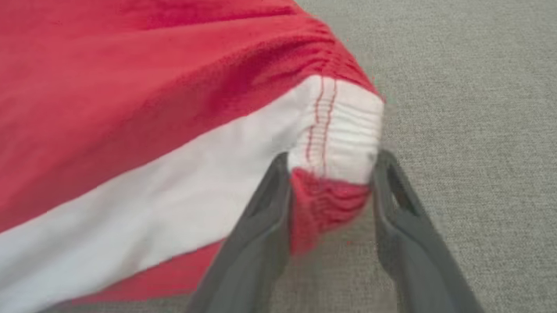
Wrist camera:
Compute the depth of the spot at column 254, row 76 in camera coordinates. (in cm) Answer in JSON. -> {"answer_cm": 13}
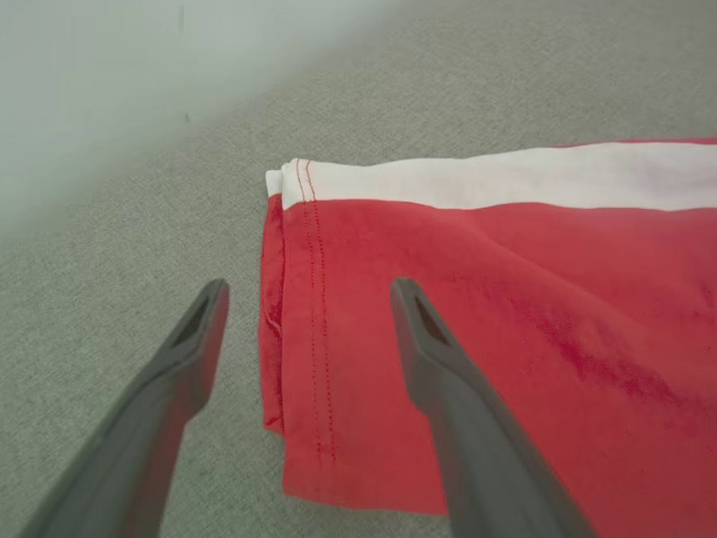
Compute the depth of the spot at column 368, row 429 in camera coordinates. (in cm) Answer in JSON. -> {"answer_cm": 15}
